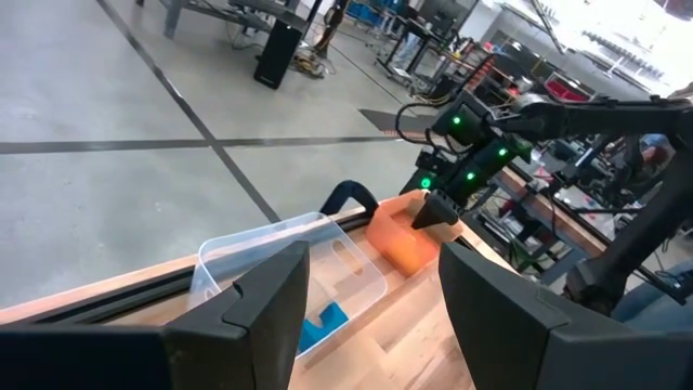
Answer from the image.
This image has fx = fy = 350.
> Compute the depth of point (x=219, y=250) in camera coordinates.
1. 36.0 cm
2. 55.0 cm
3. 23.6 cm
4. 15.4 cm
1
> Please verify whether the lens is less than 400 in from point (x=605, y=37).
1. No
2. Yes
2
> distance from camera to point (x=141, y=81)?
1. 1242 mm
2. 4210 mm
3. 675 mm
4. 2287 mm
4
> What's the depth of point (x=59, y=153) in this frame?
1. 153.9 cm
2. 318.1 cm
1
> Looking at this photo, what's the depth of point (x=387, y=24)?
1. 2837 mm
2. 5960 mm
2
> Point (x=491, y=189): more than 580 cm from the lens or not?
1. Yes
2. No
2
